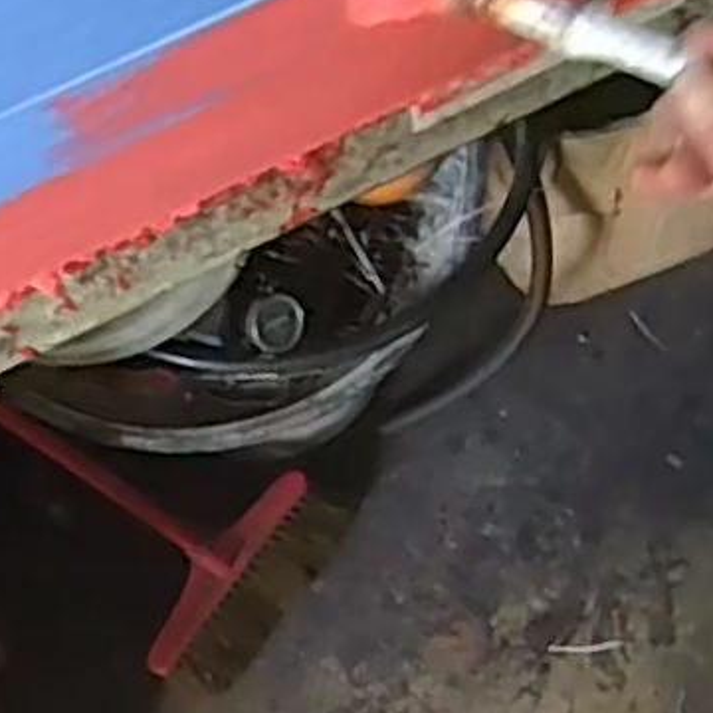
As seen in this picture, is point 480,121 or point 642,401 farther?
point 642,401

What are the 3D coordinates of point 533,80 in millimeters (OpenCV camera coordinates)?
(73, -113, 530)

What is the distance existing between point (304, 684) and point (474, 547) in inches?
8.83

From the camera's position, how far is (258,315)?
3.047 ft

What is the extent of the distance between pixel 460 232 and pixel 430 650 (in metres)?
0.503

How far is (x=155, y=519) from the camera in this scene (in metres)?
1.157

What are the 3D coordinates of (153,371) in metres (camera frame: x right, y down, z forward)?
(-0.153, 0.012, 0.971)

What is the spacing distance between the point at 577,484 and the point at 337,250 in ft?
1.651

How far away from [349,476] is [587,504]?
25.6cm

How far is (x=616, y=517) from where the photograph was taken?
133.6cm

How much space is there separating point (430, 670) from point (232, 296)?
532 mm

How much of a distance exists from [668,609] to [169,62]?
1.027 meters

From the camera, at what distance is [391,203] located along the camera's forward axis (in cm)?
100.8

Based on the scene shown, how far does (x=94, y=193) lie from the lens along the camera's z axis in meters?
0.442

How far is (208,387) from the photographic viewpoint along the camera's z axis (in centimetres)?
97.3

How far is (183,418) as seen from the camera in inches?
38.59

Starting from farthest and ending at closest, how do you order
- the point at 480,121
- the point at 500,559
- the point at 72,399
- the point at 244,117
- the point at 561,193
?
1. the point at 500,559
2. the point at 561,193
3. the point at 72,399
4. the point at 480,121
5. the point at 244,117

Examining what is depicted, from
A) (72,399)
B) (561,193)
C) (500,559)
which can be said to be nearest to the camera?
(72,399)

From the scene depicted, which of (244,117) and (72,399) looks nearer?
(244,117)

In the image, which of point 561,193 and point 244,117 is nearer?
point 244,117

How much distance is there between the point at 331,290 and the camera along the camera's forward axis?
3.200ft

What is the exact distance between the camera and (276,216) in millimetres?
524

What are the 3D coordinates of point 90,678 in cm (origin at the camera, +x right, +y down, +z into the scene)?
(-32.1, 39.0, 153.3)
